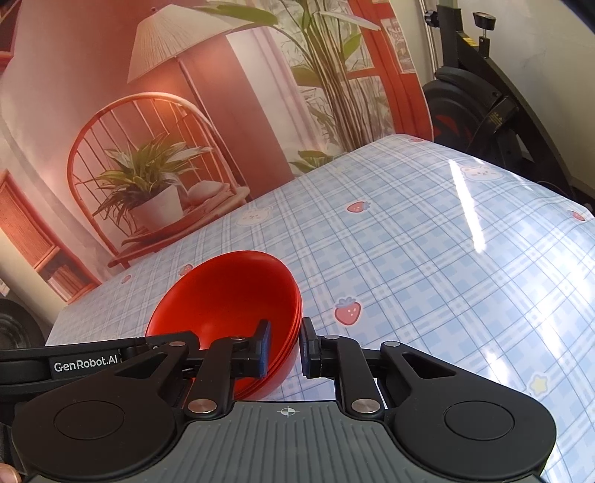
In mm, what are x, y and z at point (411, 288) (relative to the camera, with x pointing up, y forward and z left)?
(-28, 236, -116)

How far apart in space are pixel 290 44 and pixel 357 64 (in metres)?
0.16

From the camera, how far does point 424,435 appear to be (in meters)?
0.04

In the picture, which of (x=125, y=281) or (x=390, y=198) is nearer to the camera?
(x=390, y=198)

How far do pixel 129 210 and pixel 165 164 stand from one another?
16.3 cm

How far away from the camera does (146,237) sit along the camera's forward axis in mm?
687

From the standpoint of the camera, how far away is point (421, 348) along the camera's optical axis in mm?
192

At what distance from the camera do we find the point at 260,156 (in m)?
0.64

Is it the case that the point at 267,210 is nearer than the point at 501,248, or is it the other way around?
the point at 501,248

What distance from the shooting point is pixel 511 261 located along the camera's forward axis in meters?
0.20

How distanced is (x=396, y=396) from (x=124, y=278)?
1.928 feet

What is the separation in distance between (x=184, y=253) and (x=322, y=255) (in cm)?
27.4

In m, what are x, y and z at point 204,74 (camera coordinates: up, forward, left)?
(0.394, 0.482, 0.173)

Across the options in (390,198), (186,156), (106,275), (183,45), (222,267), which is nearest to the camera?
(222,267)

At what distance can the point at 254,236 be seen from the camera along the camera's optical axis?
0.42 meters

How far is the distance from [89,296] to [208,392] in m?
0.67

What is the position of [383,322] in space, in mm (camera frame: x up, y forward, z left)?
(-55, 225, -84)

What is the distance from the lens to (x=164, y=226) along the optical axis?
676 mm

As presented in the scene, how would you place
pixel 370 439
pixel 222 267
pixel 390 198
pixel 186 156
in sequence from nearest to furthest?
pixel 370 439 → pixel 222 267 → pixel 390 198 → pixel 186 156

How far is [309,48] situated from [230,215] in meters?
0.42

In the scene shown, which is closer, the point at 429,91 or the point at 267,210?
the point at 267,210

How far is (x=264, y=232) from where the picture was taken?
41.1 centimetres

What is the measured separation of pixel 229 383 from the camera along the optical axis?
6.7 cm
